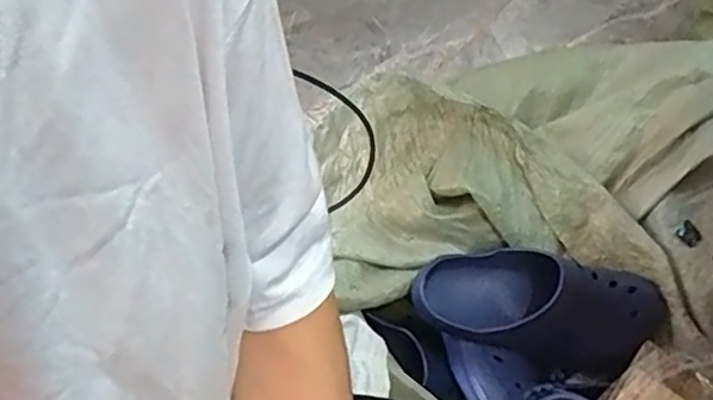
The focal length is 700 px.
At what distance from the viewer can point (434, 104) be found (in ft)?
3.298

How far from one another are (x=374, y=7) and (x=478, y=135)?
0.877m

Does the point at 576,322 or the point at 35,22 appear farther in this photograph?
the point at 576,322

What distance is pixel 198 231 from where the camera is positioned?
27.9cm

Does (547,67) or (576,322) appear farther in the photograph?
(547,67)

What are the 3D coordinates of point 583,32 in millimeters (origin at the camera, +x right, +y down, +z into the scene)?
(532, -392, 1600)

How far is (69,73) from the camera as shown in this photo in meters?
0.216

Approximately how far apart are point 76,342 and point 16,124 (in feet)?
0.284

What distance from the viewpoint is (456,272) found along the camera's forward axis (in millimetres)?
888

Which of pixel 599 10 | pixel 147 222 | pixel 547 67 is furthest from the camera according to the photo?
pixel 599 10

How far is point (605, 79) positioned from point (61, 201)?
0.948 meters

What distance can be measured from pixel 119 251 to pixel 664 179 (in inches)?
33.81

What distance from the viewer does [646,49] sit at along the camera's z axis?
103.9 centimetres

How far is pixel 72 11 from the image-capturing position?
0.214 meters

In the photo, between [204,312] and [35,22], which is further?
[204,312]

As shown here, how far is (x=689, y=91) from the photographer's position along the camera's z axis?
966 mm

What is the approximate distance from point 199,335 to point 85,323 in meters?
0.058

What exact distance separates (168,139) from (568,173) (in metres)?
0.788

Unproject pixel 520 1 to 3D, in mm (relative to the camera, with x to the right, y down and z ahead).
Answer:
(401, -485, 1675)

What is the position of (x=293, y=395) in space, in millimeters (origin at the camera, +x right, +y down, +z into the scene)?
(-33, 105, 380)

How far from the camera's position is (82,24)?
21.8 cm

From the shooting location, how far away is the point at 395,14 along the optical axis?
1.721 metres

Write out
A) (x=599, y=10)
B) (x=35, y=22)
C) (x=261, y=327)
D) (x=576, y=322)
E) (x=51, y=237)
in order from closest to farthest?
(x=35, y=22) → (x=51, y=237) → (x=261, y=327) → (x=576, y=322) → (x=599, y=10)
